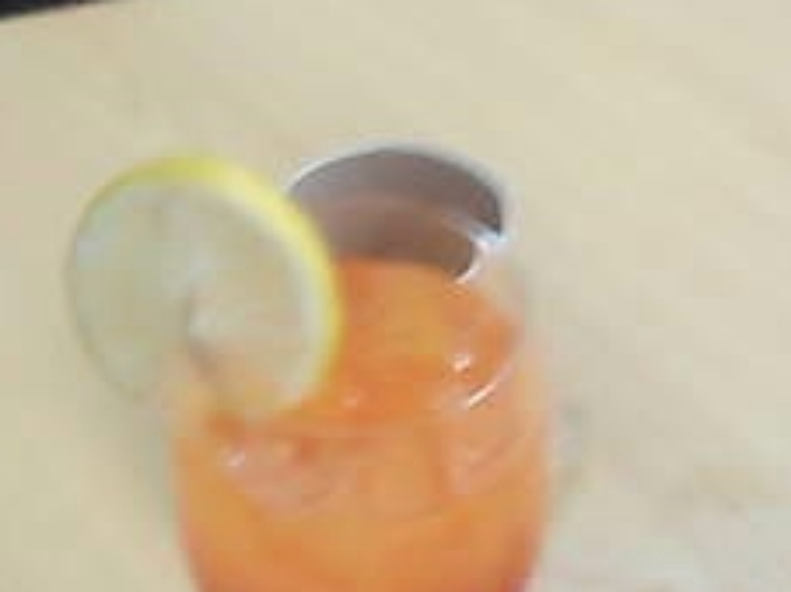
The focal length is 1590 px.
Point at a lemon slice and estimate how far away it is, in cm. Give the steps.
Position in the image: (201, 274)
Edge pixels: (190, 369), (228, 162)
Size in pixels = sqrt((228 - 190)^2 + (369 - 162)^2) = 210 px
Actual size: about 4.0 cm
Distance = focal length * actual size / size in pixels = 1590 * 4.0 / 210 = 30.3 cm
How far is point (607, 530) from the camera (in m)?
0.505
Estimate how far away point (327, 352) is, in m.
0.292
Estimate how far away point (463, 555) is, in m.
0.290
